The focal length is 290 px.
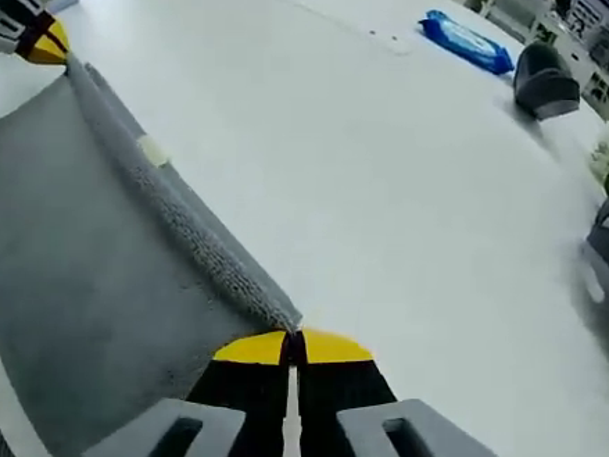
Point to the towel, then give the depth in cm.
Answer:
(75, 278), 13.9 cm

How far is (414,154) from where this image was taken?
0.237 meters

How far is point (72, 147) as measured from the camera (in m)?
0.178

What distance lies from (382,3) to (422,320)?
0.562 meters

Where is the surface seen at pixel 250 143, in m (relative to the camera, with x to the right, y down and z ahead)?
(-0.041, -0.065, 0.215)

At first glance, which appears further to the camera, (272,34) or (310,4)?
(310,4)

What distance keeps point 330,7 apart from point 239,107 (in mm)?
308

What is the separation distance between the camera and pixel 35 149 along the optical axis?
17.0 centimetres

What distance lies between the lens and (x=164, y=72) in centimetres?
24.6

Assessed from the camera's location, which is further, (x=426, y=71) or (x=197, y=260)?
(x=426, y=71)

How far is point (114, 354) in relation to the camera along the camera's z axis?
12.6 cm

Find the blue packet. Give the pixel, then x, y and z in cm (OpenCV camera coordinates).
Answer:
[466, 42], at (27.8, -29.7, 35.9)

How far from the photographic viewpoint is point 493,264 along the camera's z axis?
19.8cm

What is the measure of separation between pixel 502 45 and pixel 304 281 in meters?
0.726

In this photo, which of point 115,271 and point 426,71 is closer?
point 115,271

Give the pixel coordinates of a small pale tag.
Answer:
[154,152]

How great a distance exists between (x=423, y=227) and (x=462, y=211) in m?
0.046

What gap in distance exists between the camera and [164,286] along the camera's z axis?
0.490ft

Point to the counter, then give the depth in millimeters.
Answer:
(379,168), 223 millimeters

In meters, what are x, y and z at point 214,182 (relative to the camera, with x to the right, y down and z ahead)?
(-0.063, -0.031, 0.195)

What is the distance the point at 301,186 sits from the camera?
0.204m
